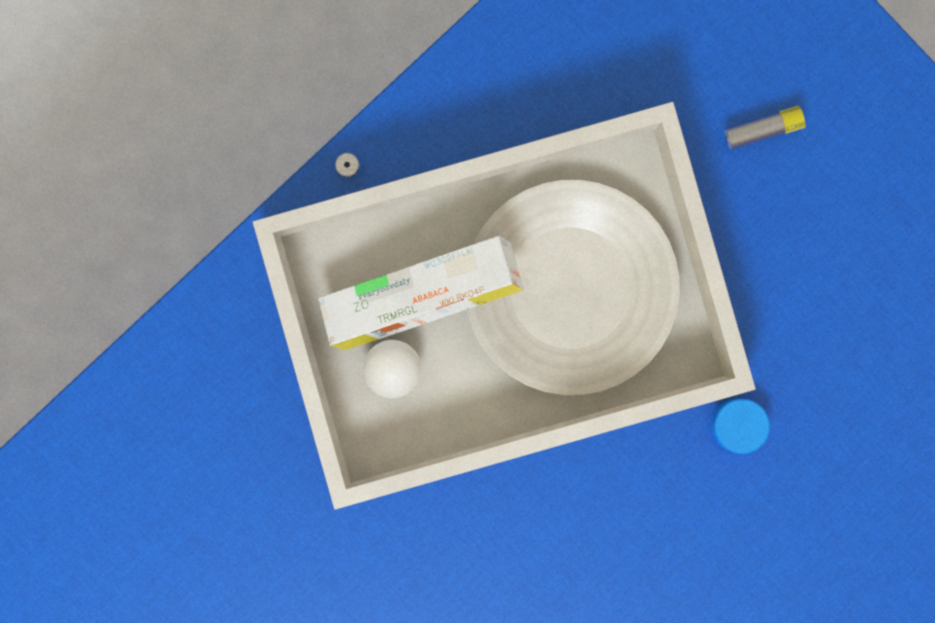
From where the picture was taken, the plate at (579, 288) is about 1.7 m away.
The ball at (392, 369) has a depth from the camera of 1.6 m.
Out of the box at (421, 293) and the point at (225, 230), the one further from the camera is the point at (225, 230).
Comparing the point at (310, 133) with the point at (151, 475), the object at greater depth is the point at (310, 133).
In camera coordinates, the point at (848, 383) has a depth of 1.7 m.
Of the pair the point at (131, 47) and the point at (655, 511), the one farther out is the point at (131, 47).
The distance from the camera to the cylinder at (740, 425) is 1.7 m.
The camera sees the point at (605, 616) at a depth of 1.7 m.
